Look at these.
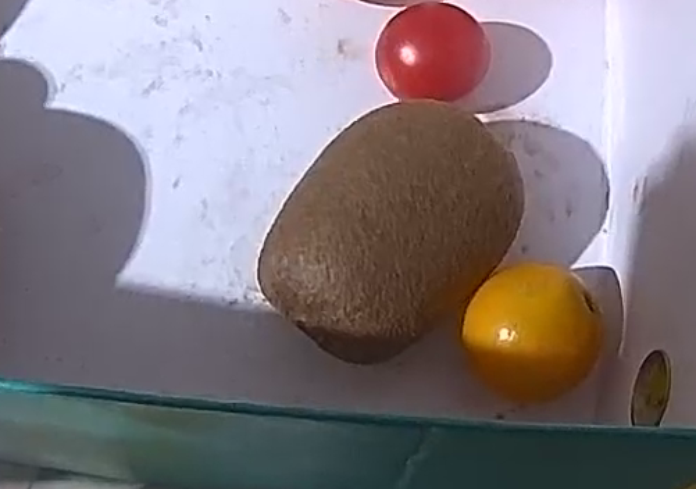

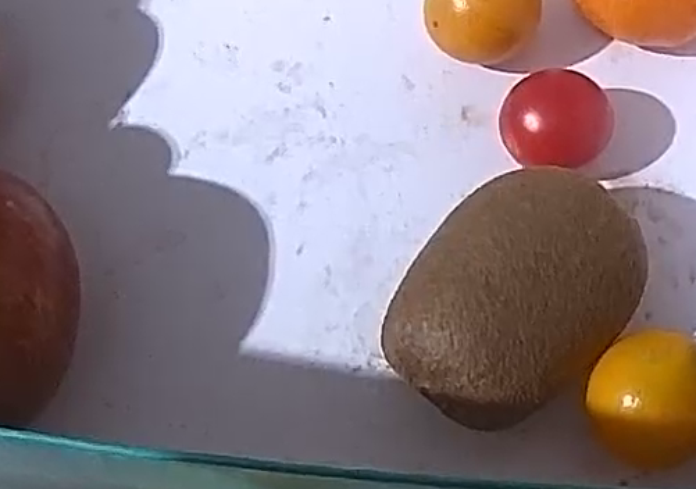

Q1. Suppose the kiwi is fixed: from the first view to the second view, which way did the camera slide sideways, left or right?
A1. left

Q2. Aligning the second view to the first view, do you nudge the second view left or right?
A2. left

